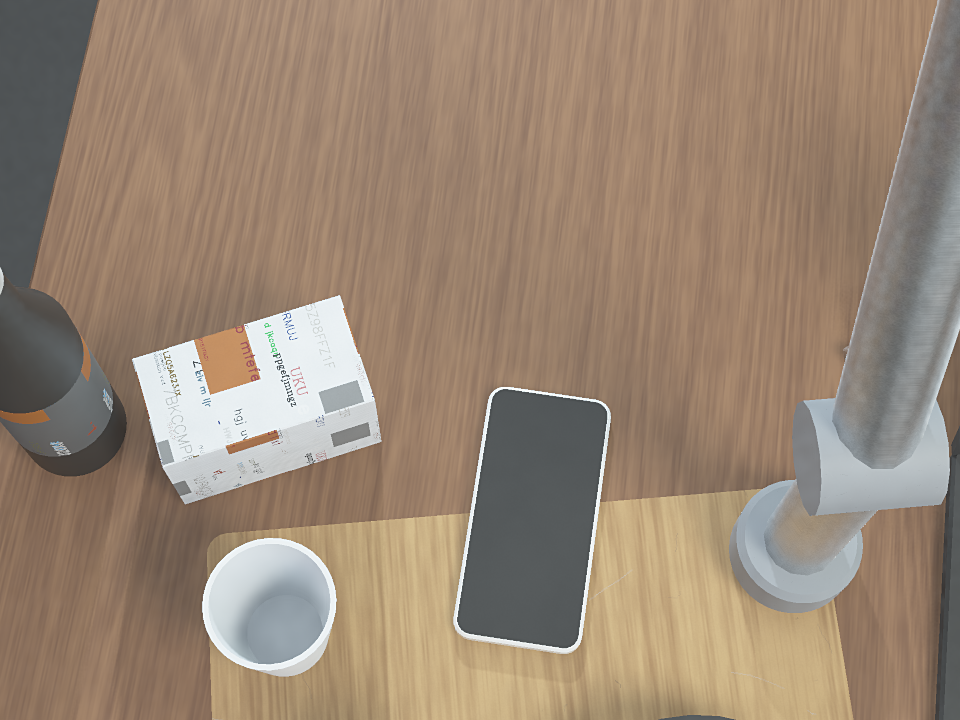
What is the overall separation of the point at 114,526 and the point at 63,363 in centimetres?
14.8

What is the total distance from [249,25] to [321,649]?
0.413 m

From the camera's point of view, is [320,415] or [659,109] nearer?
[320,415]

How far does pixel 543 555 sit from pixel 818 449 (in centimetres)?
23.9

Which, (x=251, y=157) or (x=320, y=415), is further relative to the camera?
(x=251, y=157)

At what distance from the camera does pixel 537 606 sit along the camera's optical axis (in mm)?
912

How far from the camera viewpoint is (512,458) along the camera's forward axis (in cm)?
94.1

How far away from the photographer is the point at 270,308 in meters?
0.981

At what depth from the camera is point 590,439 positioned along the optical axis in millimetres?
945

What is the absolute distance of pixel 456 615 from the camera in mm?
910

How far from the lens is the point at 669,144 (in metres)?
1.021

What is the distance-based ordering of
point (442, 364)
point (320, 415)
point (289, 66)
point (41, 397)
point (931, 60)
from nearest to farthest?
point (931, 60), point (41, 397), point (320, 415), point (442, 364), point (289, 66)

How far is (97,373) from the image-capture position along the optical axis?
88.0cm

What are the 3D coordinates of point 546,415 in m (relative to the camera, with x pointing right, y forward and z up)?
(0.038, 0.950, -0.032)

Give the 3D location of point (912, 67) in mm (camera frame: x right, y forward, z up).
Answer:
(274, 1041, 185)

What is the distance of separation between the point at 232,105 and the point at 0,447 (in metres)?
0.255

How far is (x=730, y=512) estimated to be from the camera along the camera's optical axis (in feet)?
3.083
